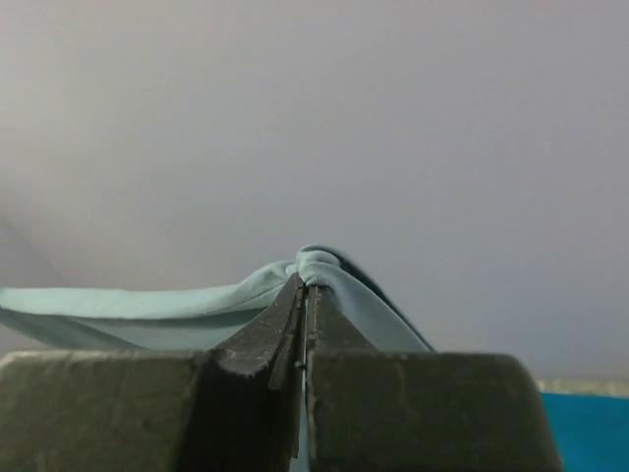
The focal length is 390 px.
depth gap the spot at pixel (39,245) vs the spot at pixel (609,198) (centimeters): 39.3
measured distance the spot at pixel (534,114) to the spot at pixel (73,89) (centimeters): 60.9
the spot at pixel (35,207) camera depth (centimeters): 75.7
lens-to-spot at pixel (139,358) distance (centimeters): 3.3
